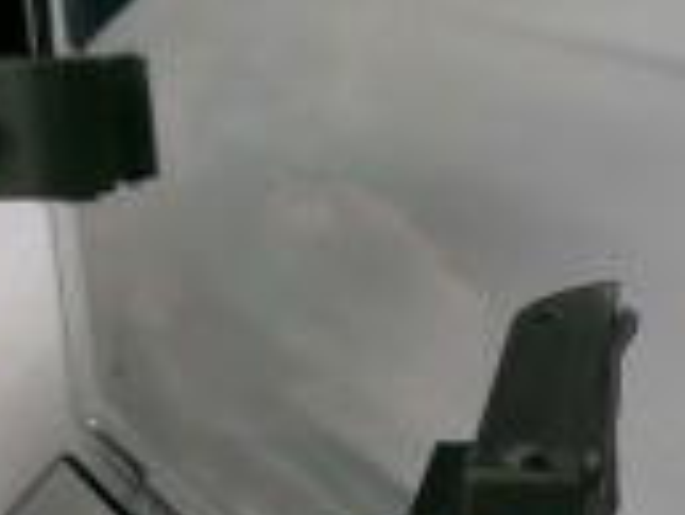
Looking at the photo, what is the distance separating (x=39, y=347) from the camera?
398mm

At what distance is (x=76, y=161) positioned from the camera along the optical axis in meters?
0.206

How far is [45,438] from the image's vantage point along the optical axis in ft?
1.181

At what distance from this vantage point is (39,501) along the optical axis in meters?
0.251

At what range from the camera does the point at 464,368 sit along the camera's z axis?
135 millimetres

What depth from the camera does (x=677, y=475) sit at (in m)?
0.096
